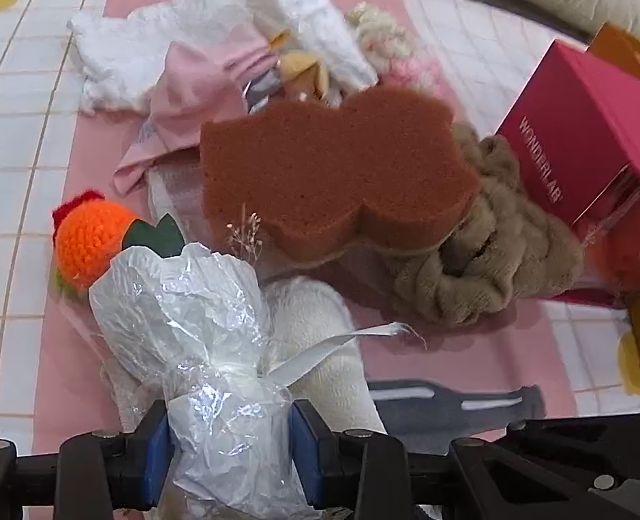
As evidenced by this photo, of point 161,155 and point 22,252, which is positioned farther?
point 161,155

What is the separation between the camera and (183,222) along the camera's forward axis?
0.847ft

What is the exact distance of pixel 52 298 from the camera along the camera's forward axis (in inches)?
8.40

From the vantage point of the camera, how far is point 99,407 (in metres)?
0.193

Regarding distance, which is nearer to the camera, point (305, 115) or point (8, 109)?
point (305, 115)

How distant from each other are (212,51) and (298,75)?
5.6 cm

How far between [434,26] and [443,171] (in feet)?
1.143

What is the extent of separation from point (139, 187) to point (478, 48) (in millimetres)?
391

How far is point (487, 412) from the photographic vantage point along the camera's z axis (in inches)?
9.69

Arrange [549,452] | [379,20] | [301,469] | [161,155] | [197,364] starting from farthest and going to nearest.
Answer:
[379,20], [161,155], [549,452], [197,364], [301,469]

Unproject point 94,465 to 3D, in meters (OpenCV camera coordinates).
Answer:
(-0.040, 0.037, 0.080)

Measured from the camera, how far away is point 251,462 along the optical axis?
123 mm

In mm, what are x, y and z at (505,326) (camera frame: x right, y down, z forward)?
(109, 37, 282)

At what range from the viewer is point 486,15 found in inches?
20.93

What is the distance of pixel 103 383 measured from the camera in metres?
0.199

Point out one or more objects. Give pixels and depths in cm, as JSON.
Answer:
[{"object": "brown sponge", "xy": [322, 170], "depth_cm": 20.8}, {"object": "crocheted orange flower", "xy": [87, 244], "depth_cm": 19.1}, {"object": "grey cloth", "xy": [454, 404], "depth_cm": 24.4}, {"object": "tan fluffy cloth", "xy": [493, 248], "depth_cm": 23.5}, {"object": "red box", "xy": [611, 144], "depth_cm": 22.9}, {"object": "small bouquet", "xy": [193, 308], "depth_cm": 14.7}]

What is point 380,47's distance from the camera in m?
0.333

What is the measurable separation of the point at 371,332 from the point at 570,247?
0.122m
